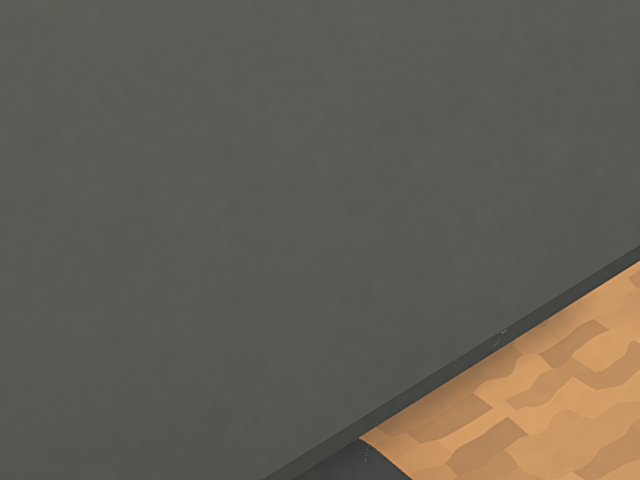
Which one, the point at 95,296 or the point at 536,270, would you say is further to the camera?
the point at 536,270

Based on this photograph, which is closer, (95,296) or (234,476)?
(95,296)

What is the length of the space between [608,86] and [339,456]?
23.4cm

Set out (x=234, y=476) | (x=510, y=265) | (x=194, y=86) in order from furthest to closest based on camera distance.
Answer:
(x=510, y=265)
(x=234, y=476)
(x=194, y=86)

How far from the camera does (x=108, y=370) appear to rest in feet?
1.591

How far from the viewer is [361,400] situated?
593 millimetres

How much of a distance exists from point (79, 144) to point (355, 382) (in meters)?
0.190

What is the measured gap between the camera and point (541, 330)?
82.4 centimetres

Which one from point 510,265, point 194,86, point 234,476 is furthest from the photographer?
point 510,265

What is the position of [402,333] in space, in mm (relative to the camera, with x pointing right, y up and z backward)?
(31, -35, -588)

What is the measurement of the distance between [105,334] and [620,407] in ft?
1.235

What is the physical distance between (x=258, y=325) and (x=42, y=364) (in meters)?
0.087

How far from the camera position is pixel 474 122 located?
1.805 feet

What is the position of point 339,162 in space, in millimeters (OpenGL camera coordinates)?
(6, 25, -510)

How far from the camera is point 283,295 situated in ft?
1.726

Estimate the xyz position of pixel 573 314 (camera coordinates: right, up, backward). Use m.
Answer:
(0.133, -0.039, -0.834)

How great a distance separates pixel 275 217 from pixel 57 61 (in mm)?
115

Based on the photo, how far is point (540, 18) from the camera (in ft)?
1.788

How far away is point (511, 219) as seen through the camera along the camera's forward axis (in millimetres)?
599

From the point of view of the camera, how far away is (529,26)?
1.782 ft

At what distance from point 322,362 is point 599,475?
0.236 meters

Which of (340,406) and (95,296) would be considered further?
(340,406)

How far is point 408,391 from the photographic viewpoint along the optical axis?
24.16 inches
